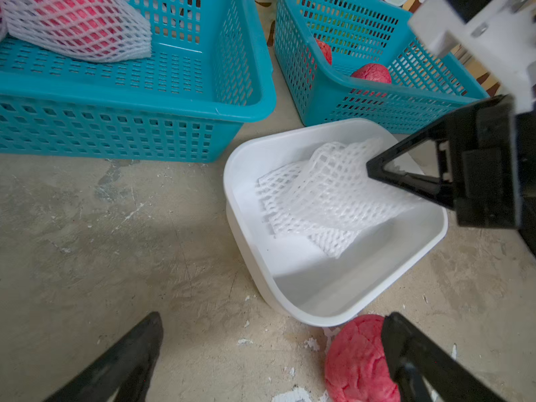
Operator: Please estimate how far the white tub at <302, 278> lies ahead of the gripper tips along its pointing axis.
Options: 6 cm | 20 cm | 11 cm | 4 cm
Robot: 11 cm
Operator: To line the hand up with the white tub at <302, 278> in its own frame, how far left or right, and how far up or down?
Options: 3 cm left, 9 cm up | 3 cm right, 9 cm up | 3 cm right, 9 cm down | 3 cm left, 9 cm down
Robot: 3 cm right, 9 cm down
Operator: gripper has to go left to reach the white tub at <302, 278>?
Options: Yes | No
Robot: No
